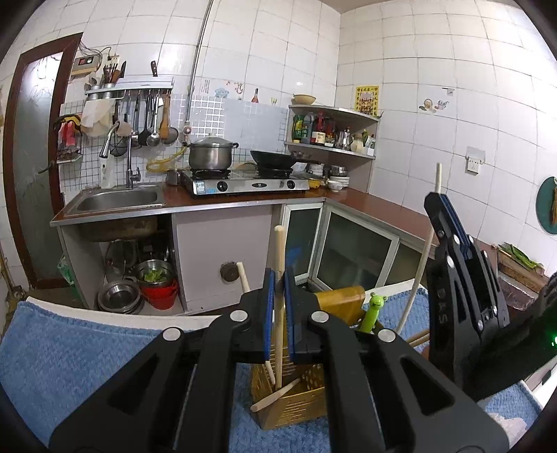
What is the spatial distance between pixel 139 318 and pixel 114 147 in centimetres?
118.0

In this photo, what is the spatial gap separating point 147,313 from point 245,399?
1.041 meters

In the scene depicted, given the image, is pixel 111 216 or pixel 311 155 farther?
pixel 311 155

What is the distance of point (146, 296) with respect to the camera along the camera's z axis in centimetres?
97.8

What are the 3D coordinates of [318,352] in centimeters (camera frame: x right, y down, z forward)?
(1.4, 4.6, 6.5)

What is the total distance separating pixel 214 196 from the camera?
40.31 inches

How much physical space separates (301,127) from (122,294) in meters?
1.742

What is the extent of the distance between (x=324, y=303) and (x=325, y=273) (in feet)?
4.249

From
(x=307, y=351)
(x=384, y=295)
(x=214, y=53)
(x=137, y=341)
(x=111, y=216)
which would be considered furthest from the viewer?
(x=214, y=53)

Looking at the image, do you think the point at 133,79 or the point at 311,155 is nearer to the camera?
the point at 133,79

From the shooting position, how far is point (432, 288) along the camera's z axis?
0.096 metres

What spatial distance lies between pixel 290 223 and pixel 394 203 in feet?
2.799

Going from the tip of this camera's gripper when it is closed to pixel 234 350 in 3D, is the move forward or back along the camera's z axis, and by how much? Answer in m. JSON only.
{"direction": "back", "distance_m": 0.066}

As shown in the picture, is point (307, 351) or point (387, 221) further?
point (387, 221)

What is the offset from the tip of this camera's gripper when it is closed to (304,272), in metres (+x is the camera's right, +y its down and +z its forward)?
(0.189, 0.326, 1.392)

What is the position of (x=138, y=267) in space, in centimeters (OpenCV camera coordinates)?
(-77.9, 25.2, 100.4)

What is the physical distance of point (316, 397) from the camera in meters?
0.145

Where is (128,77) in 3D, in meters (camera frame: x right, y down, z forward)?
(-0.936, -0.909, 0.865)

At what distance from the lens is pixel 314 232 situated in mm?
1406

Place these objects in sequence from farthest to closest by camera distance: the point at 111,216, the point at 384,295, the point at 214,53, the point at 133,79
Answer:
the point at 214,53, the point at 133,79, the point at 111,216, the point at 384,295

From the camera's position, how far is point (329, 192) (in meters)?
1.465

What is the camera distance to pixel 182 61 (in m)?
1.023

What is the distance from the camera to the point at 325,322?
0.075m

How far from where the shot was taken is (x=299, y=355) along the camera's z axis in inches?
2.55

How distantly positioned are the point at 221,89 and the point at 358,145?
1089 mm

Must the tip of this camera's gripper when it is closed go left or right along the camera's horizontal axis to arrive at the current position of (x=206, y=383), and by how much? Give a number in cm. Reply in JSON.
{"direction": "left", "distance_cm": 2.0}

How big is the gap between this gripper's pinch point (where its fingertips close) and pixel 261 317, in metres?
0.050
